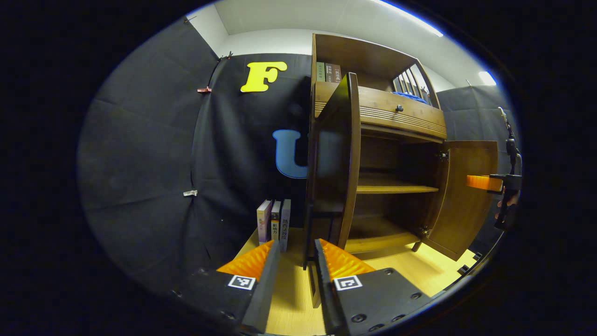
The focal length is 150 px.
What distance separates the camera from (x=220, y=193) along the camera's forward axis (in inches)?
32.08

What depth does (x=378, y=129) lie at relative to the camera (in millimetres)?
403

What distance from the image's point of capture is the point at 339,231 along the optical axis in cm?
15.8

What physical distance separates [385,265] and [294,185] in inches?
26.76

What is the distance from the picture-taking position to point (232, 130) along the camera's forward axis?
2.614ft

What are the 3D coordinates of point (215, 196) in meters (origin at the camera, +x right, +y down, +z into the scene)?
(-0.497, 0.177, 0.806)

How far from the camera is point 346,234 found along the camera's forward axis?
0.517 feet

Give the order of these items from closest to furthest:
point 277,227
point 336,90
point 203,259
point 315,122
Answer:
1. point 336,90
2. point 315,122
3. point 277,227
4. point 203,259

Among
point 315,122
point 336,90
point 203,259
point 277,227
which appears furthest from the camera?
point 203,259

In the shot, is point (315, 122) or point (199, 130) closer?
point (315, 122)

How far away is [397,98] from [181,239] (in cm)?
129.6

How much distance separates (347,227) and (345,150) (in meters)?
0.100

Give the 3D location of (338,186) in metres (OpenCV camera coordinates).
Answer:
(0.051, 0.021, 0.174)

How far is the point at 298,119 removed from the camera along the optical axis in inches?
31.76

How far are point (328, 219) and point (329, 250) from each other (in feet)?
0.292

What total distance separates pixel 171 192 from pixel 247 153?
0.508 metres

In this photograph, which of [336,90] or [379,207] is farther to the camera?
[379,207]

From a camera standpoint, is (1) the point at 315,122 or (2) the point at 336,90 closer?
(2) the point at 336,90

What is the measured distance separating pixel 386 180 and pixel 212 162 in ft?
3.091

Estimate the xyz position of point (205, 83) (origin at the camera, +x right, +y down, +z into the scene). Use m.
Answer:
(-0.602, -0.653, 0.681)

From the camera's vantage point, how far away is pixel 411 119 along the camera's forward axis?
38.2 cm

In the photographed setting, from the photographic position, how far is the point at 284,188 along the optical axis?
33.36 inches

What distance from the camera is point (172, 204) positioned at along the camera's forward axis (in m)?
0.566
